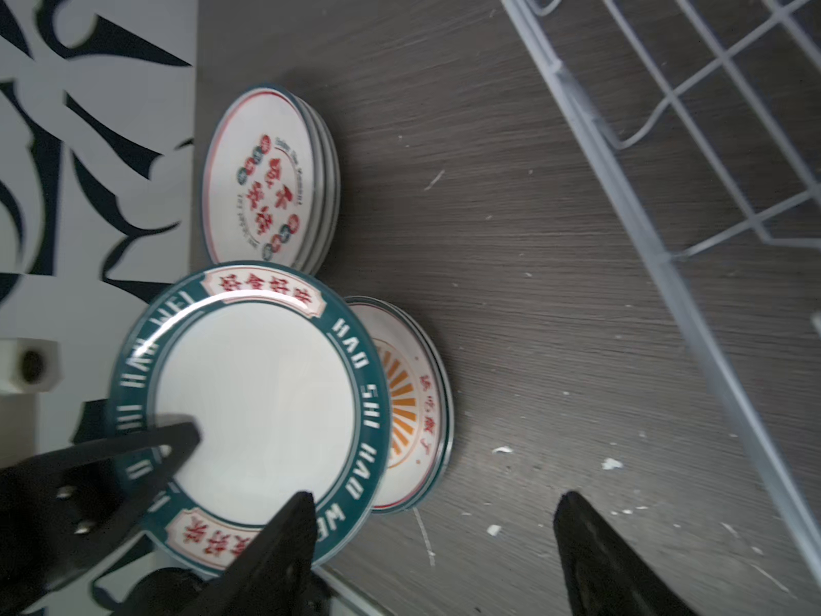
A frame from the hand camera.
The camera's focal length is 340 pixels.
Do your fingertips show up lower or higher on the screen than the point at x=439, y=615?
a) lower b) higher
b
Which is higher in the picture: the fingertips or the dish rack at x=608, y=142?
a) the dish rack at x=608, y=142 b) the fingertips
a
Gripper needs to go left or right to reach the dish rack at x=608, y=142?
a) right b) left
a
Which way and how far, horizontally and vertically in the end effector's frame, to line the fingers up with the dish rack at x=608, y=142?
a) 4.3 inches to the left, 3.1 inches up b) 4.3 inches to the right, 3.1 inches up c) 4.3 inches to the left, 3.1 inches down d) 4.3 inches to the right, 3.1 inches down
b
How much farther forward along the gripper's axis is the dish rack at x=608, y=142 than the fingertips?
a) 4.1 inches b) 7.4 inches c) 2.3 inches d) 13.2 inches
b
